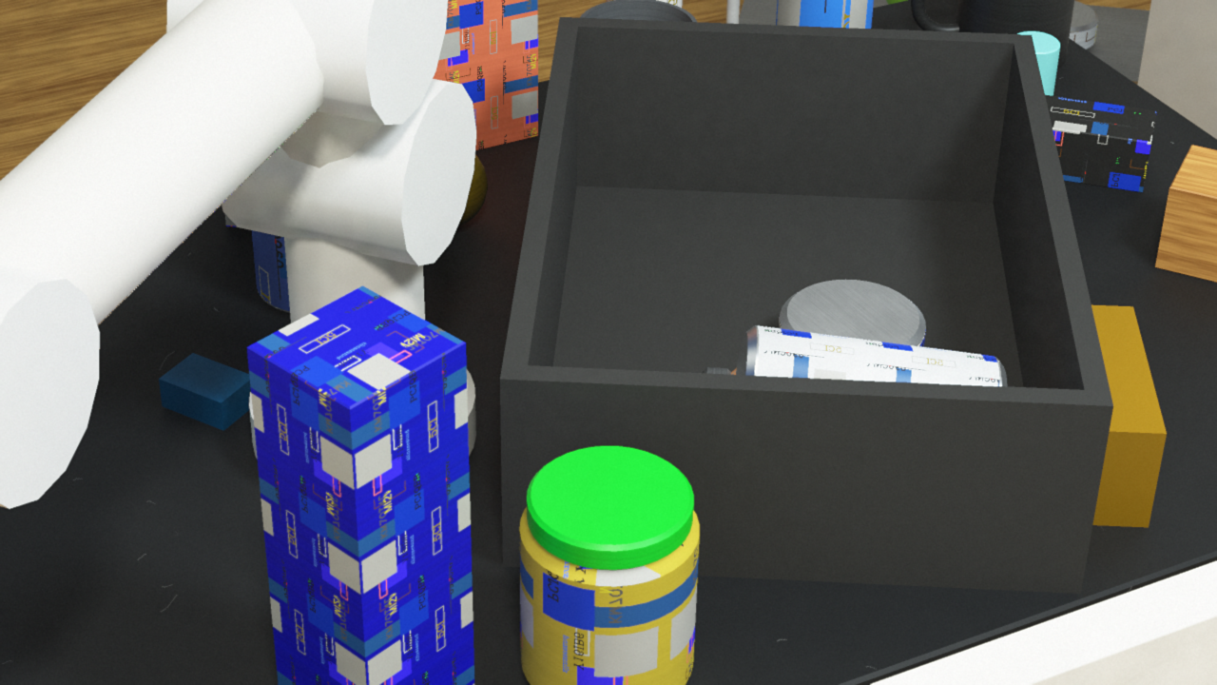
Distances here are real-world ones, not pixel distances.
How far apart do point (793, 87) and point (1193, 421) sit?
1.108ft

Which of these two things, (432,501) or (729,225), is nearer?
(432,501)

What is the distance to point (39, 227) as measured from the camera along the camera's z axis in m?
0.929

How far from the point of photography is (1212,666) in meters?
0.686

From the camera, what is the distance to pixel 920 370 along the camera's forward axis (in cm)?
113.9

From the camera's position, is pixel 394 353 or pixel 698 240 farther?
pixel 698 240

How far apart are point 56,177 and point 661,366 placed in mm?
465

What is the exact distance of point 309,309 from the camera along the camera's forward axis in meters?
1.177

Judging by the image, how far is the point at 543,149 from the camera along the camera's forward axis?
1.293 meters

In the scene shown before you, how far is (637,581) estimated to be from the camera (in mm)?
1029

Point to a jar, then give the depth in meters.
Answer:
(608,571), 1.028 meters

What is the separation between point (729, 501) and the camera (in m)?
1.140

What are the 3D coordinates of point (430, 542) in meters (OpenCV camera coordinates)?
(-0.080, 0.089, 1.003)

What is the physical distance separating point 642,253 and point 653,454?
31.6 centimetres

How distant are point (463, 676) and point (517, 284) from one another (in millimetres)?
219

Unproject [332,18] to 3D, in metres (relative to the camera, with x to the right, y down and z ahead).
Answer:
(-0.126, -0.148, 1.024)

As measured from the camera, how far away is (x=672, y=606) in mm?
1049

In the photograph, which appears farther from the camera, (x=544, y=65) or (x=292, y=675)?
(x=544, y=65)
